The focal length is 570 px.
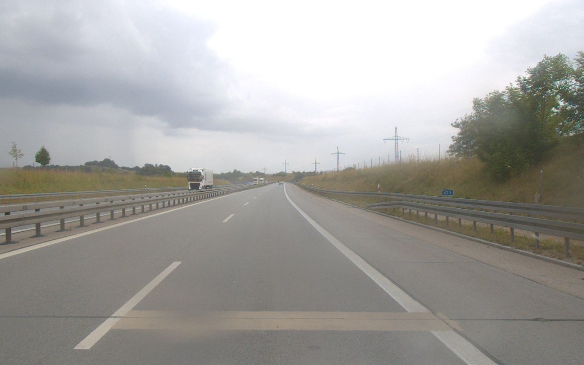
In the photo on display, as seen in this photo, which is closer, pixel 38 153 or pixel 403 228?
pixel 403 228

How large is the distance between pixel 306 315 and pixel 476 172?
27116 mm

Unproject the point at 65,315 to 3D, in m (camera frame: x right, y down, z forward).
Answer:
(-2.59, 1.45, 6.52)

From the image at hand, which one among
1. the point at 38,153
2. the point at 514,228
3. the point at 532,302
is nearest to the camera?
the point at 532,302

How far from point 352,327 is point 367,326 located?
168mm

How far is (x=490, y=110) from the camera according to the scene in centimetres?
3025

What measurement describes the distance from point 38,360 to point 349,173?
6880 centimetres

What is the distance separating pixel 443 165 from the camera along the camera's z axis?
128 ft

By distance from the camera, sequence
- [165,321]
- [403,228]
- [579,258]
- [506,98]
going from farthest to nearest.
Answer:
[506,98], [403,228], [579,258], [165,321]

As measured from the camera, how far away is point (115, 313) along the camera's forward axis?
661 centimetres

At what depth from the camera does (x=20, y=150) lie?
63504mm

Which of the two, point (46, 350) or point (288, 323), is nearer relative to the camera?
point (46, 350)

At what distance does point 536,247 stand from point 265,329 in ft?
30.4

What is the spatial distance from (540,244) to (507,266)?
2.65m

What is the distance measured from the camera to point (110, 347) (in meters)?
5.30

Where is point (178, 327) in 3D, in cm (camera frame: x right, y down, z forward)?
(-122, 147, 609)

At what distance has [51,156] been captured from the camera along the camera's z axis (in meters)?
77.6

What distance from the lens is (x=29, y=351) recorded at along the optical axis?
5.12 m

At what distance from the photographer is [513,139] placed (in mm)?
27063

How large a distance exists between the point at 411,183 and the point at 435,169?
2150mm

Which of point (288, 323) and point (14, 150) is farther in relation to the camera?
point (14, 150)

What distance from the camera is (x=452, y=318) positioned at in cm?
664

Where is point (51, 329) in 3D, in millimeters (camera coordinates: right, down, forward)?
(-2488, 1455, 5890)
